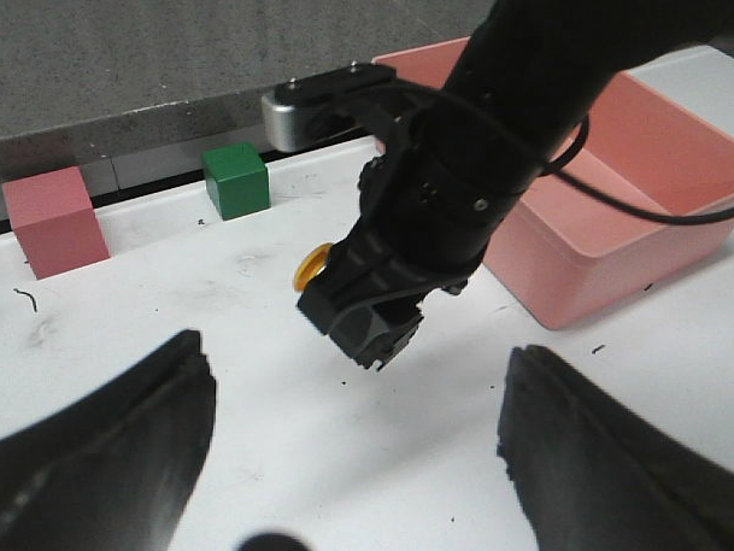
Question: I need to know if pixel [321, 286] is closer than 10 cm to the camera.
A. No
B. Yes
Answer: A

Question: how much further back is pixel [321, 169] compared to pixel [65, 469]
A. 7 cm
B. 27 cm
C. 56 cm
D. 13 cm
Answer: C

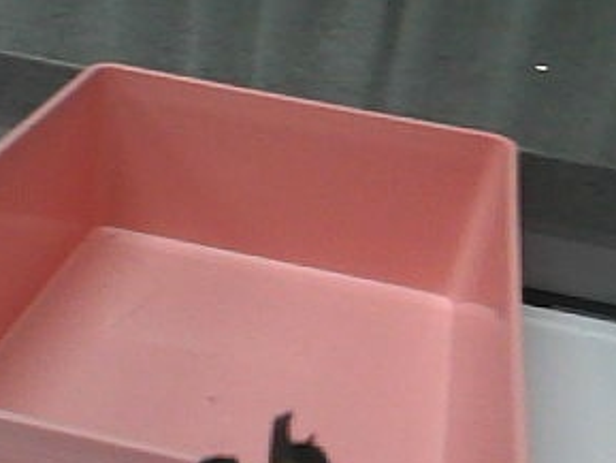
Question: I need to know if pixel [374, 90] is closer than 26 cm to the camera.
A. Yes
B. No
Answer: B

Question: how much further back is pixel [480, 144] compared to pixel [416, 442]
A. 8 cm
B. 15 cm
C. 4 cm
Answer: A

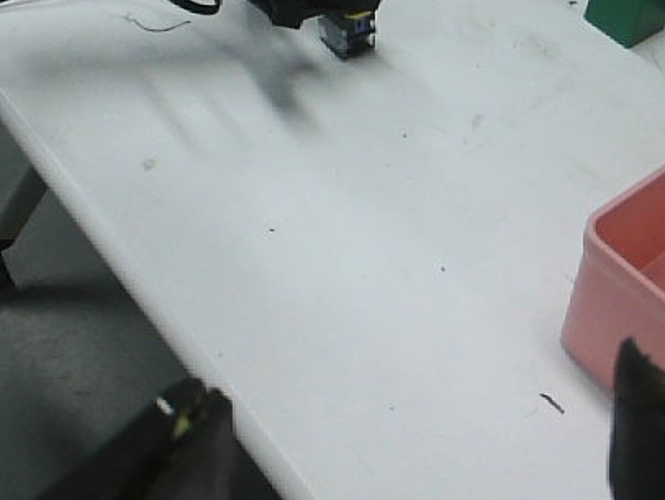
Question: I need to know if pixel [574, 497] is closer than 80 cm to the camera.
A. No
B. Yes
Answer: B

Question: how much further back is pixel [272, 117] compared to pixel [402, 281]
A. 5 cm
B. 4 cm
C. 8 cm
Answer: C

